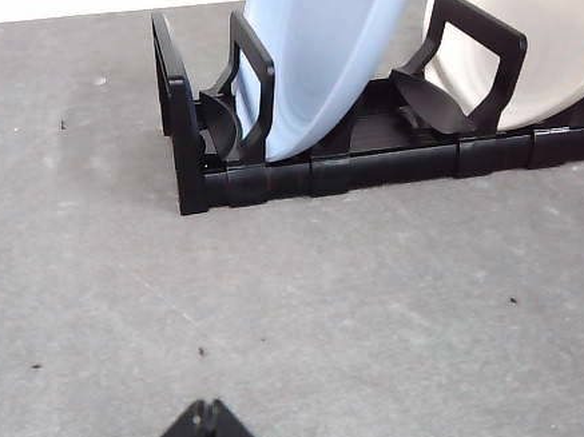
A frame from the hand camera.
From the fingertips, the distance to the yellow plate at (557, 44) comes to 35.0 cm.
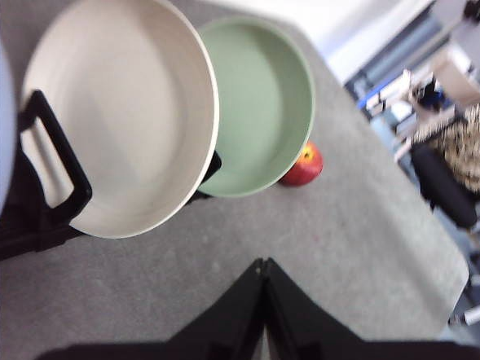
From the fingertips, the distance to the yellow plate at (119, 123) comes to 25.7 cm.
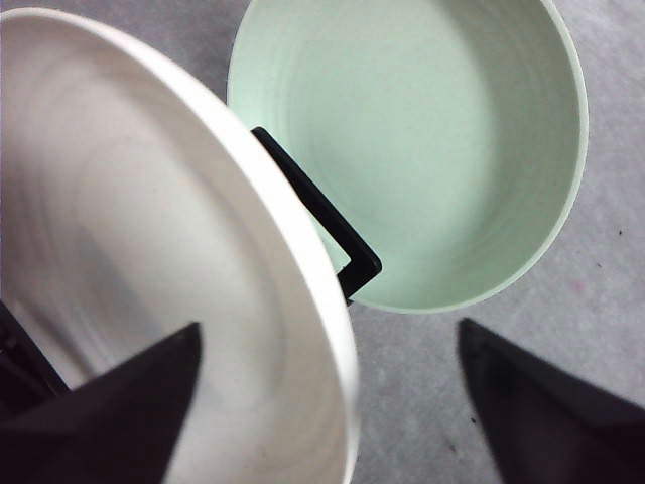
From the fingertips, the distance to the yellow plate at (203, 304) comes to 5.2 cm.
